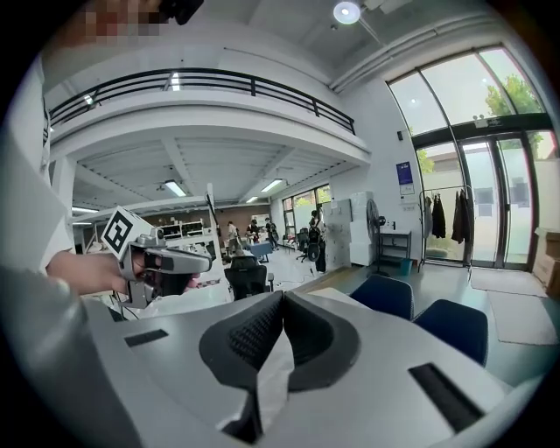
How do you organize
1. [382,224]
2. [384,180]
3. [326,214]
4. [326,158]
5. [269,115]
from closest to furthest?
[269,115] < [382,224] < [384,180] < [326,158] < [326,214]

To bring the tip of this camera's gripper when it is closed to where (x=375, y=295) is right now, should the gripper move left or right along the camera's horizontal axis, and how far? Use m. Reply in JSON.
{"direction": "right", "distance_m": 0.656}

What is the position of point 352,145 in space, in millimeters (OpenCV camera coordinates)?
(1660, -1873, 2629)

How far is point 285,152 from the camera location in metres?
2.564

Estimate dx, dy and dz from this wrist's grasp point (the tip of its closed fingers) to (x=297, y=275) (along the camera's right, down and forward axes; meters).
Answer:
(0.475, 1.485, 3.779)

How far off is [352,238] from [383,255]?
0.938m

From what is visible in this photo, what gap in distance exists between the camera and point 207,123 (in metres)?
1.239

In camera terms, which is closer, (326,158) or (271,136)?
(271,136)

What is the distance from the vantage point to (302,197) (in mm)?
5868

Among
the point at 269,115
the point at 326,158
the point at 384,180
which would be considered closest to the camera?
the point at 269,115

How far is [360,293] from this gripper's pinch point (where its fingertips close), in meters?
1.037

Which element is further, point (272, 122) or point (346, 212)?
point (346, 212)

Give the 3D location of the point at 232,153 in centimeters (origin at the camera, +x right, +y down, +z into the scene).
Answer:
(-106.9, -154.7, 255.9)

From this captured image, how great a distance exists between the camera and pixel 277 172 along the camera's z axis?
13.099 feet

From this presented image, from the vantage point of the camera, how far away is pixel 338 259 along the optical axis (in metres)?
3.822

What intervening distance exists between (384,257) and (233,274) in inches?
133.46

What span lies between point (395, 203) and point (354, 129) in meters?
2.543

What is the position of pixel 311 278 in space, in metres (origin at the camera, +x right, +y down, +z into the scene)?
(0.838, 1.493, 3.477)

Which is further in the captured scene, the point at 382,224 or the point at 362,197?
the point at 362,197

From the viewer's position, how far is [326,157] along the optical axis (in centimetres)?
329.2

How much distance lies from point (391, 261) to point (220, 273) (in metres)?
3.531

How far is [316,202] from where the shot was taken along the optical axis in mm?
5548

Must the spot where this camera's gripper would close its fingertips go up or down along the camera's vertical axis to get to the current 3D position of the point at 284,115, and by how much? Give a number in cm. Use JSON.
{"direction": "up", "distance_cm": 170.1}

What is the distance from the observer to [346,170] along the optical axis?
375.0cm

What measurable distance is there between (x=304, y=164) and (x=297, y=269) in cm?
335.1

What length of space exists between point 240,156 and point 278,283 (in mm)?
3389

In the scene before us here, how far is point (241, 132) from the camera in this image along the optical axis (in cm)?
153.7
